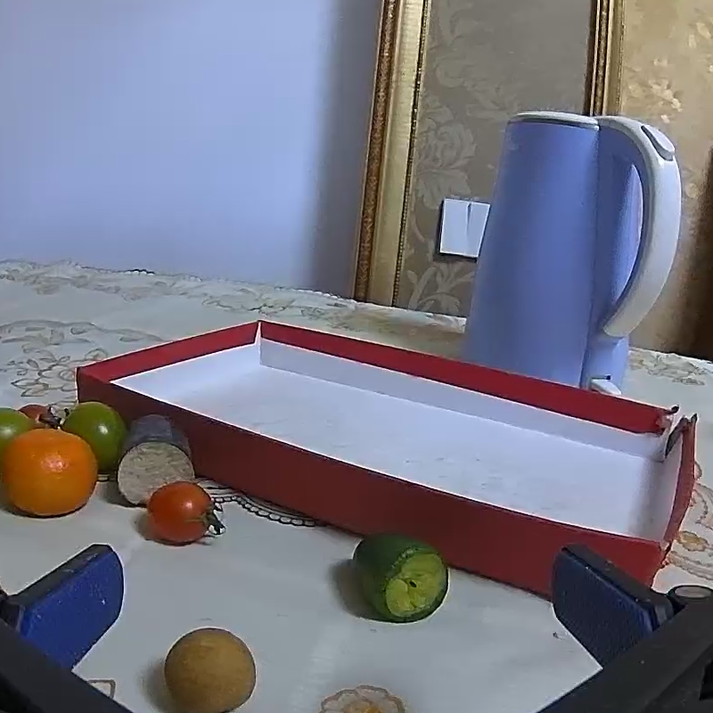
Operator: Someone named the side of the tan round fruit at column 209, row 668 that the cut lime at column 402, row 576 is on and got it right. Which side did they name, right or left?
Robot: right
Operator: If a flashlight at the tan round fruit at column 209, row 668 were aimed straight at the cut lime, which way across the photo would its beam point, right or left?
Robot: right
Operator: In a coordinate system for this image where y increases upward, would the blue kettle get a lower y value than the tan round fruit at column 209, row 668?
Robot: no
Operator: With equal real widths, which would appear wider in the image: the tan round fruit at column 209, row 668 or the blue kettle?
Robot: the tan round fruit
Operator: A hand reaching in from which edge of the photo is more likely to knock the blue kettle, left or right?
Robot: right
